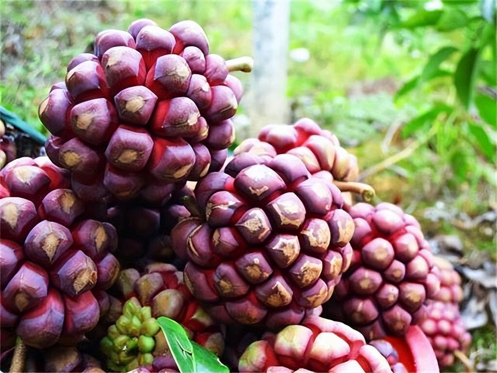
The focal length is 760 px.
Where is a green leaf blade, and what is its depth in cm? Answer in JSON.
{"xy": [424, 119], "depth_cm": 77.0}
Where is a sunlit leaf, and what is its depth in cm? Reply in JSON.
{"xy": [466, 76], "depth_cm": 73.0}
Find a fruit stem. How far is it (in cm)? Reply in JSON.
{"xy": [357, 189], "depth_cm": 48.6}
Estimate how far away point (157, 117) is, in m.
0.41
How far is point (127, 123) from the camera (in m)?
0.41
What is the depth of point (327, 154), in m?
0.48
